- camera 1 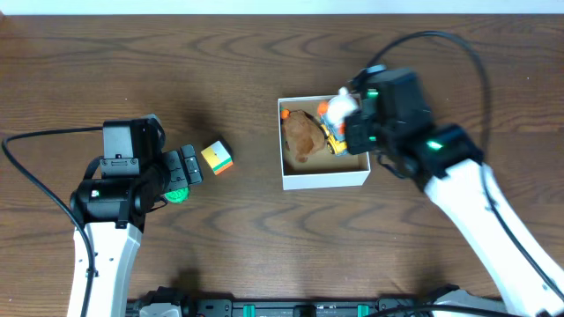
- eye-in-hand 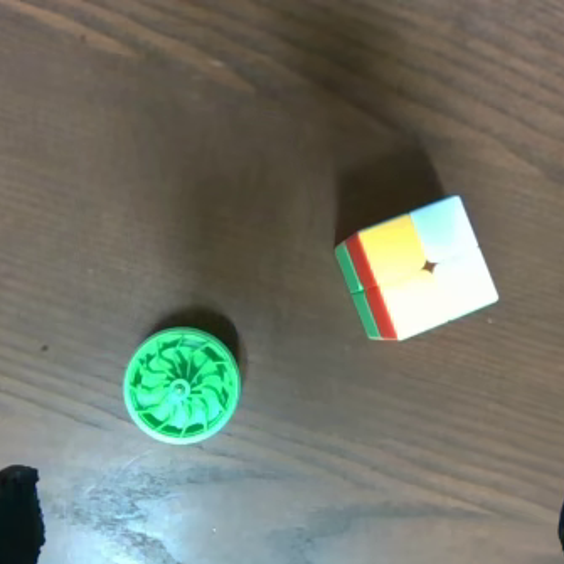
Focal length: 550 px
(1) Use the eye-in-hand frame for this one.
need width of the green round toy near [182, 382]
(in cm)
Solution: ~5.2cm.
